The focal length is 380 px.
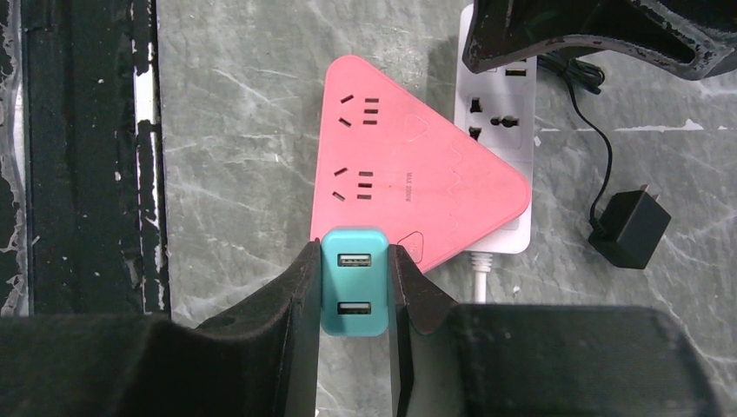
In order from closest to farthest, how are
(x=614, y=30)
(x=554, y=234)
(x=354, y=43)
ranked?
(x=614, y=30) → (x=354, y=43) → (x=554, y=234)

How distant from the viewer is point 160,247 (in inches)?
8.33

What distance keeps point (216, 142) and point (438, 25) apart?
0.173 meters

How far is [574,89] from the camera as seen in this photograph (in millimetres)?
298

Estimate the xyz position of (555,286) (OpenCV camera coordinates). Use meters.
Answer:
(0.134, 0.059, 0.279)

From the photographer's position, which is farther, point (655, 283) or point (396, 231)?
point (655, 283)

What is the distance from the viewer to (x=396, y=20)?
0.857 ft

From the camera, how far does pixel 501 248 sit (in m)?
0.222

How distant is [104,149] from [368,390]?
0.209 meters

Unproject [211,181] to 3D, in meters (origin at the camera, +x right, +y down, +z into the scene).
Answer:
(-0.096, -0.015, 0.222)

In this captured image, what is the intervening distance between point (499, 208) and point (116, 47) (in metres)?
0.231

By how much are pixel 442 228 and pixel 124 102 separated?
19.1cm

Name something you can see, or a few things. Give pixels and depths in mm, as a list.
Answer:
- teal USB charger plug [355,283]: 142 mm
- pink triangular power strip [408,182]: 203 mm
- white power strip [494,130]: 231 mm
- black adapter [631,230]: 268 mm
- counter [235,130]: 227 mm

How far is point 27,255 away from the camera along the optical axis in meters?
0.191

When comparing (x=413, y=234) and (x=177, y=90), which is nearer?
(x=413, y=234)

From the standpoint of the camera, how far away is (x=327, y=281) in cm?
14.1

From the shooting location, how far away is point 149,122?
21.4 cm

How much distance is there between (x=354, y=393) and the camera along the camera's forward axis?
0.234 metres
